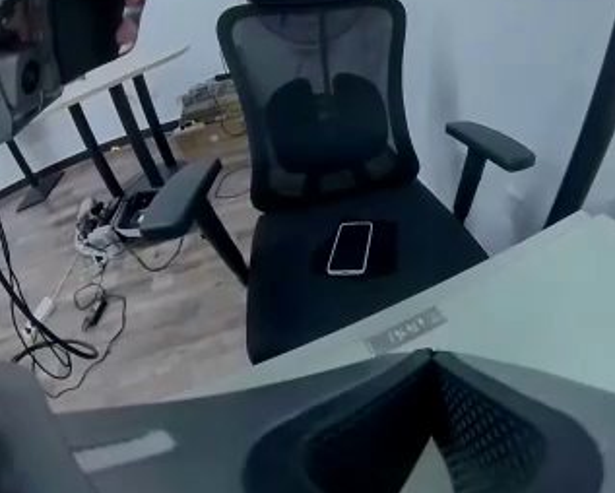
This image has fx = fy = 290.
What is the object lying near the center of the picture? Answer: It is a smartphone with a dark screen and a light-colored edge.
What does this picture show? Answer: It shows a phone on the seat of a black mesh office chair in a room with tables and loose cables on the floor.
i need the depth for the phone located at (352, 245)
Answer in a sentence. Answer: The camera is separated from the phone located at (352, 245) by 65.7 centimeters.
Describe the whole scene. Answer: A black office chair with a mesh back and armrests stands on a wood-look floor, with a phone resting on its seat. A pale tabletop and dark gripper parts fill the foreground. On the left, cables and other items lie on the floor near a table with dark legs, against a pale wall.
